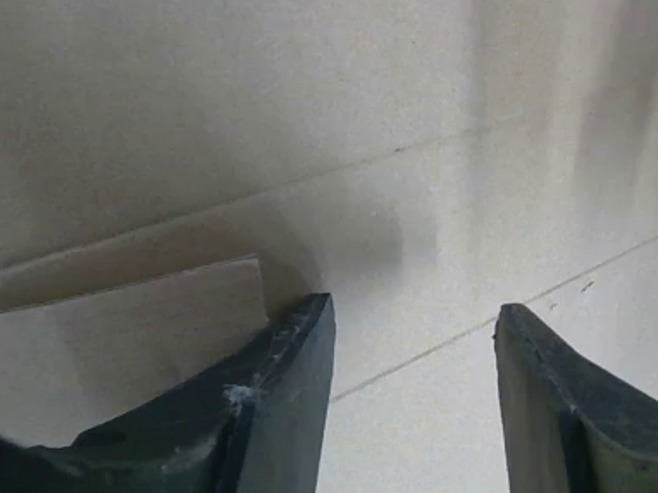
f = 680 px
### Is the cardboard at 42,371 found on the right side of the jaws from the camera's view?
No

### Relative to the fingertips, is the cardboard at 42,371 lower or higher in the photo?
Lower

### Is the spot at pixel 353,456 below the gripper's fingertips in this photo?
Yes

